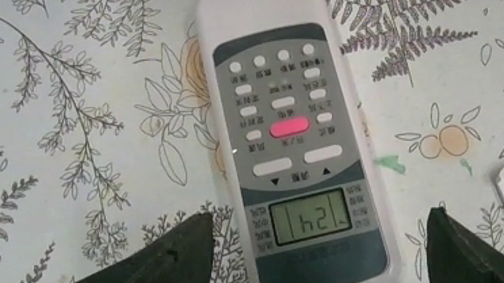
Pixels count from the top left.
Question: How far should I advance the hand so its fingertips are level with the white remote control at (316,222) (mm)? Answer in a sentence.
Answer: I'd say 22 millimeters.

